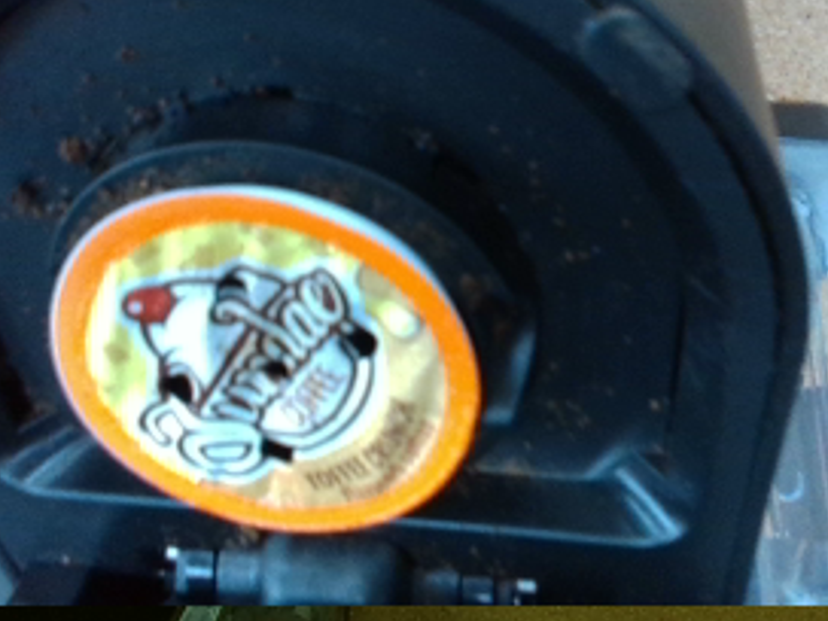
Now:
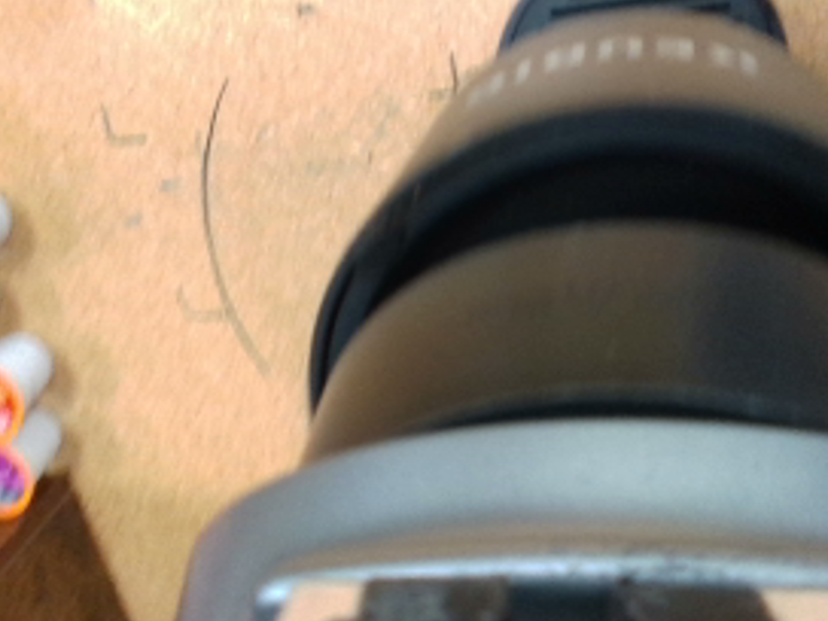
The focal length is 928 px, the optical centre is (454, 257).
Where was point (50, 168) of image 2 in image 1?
out of view
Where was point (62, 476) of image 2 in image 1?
out of view
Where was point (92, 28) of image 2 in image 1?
out of view
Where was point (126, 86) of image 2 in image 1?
out of view
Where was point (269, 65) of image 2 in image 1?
out of view
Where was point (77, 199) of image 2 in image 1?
out of view
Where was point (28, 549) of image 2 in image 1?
out of view
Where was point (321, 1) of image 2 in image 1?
out of view
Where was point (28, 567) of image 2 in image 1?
out of view
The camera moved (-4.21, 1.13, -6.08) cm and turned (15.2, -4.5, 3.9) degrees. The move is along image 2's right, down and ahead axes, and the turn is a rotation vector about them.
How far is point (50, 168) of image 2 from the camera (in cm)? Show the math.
Same point in image 1: out of view, so can't triangulate
Estimated depth ≈ 48.6 cm
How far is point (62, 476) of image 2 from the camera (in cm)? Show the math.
Same point in image 1: out of view, so can't triangulate
Estimated depth ≈ 56.9 cm
